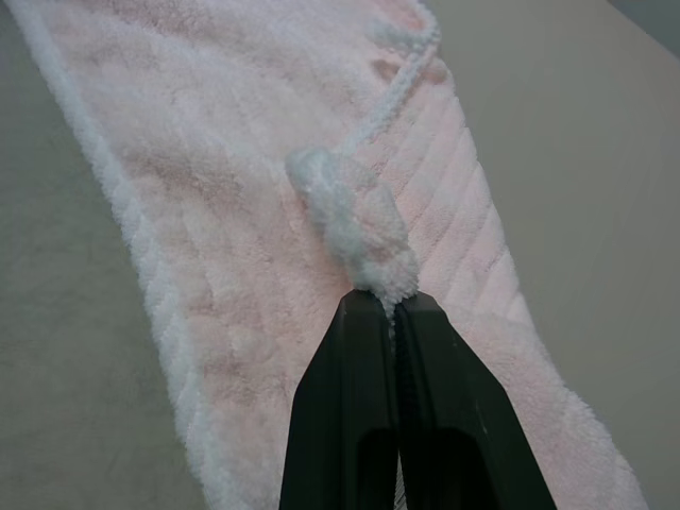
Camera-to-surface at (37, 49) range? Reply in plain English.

6.2 inches, roughly.

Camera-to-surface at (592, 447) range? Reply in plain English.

4.1 inches, roughly.

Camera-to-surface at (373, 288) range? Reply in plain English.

3.4 inches, roughly.

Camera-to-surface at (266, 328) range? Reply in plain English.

4.1 inches, roughly.

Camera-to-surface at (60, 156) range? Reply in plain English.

5.6 inches, roughly.

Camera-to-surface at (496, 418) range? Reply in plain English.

2.4 inches, roughly.

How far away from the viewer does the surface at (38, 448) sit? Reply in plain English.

Close to 4.1 inches.

